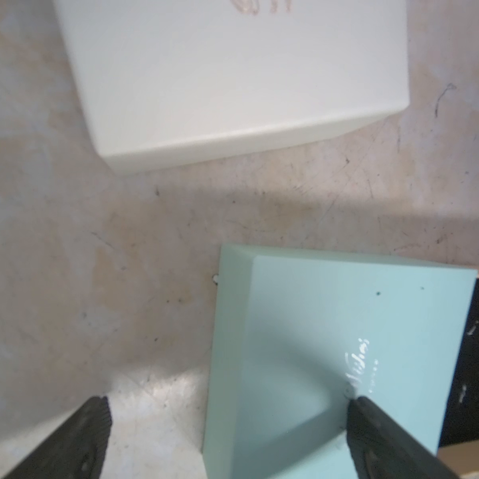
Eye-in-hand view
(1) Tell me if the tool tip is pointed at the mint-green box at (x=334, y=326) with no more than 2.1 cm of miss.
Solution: No
